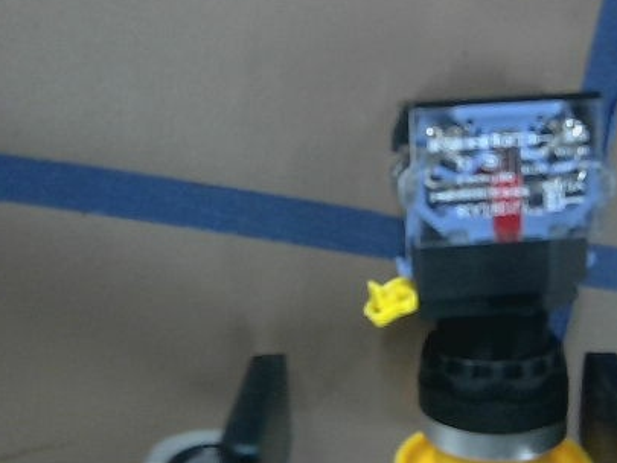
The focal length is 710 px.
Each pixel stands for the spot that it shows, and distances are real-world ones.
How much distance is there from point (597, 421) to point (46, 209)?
0.398ft

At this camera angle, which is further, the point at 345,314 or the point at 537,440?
the point at 345,314

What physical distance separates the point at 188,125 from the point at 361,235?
42 mm

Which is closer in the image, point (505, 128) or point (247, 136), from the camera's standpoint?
point (505, 128)

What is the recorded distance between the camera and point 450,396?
131 mm

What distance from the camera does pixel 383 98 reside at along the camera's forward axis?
144 mm

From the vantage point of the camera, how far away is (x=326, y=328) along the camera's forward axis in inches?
6.15

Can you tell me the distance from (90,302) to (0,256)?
2.0cm

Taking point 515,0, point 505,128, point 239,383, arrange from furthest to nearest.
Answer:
1. point 239,383
2. point 515,0
3. point 505,128

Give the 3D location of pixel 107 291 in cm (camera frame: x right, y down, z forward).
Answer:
(-4.2, 1.3, 15.6)

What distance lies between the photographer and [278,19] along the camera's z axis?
141 millimetres

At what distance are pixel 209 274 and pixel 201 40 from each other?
1.90 inches

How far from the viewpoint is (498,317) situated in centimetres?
12.6

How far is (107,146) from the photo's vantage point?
0.487 ft

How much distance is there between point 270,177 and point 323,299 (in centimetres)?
2.9

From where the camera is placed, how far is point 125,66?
0.144 meters

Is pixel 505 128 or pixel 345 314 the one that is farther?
pixel 345 314

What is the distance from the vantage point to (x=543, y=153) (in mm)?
116

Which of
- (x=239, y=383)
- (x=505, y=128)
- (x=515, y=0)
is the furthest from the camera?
(x=239, y=383)

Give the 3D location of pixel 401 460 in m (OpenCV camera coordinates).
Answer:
(0.019, 0.046, 0.143)

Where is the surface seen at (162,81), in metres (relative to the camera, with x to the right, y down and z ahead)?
(-0.029, -0.030, 0.145)

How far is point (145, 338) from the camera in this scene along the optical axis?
15.8cm

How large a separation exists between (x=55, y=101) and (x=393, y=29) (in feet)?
0.225
